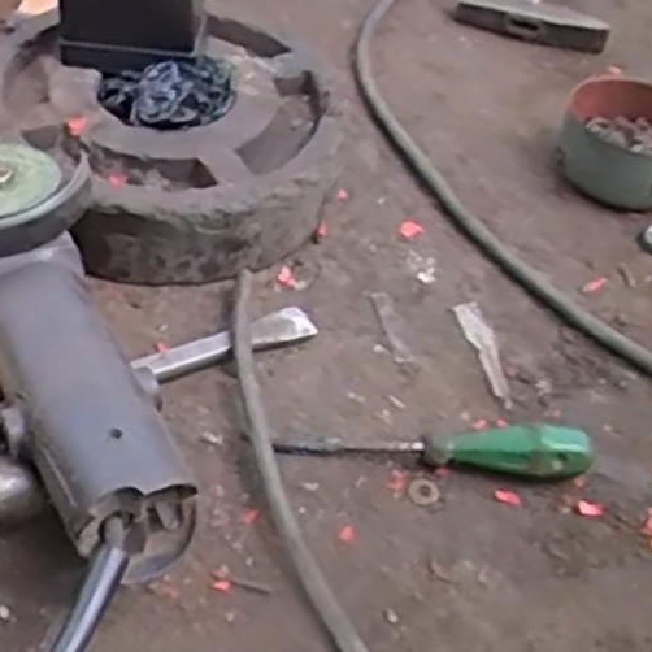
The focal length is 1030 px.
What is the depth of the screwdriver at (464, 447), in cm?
56.2
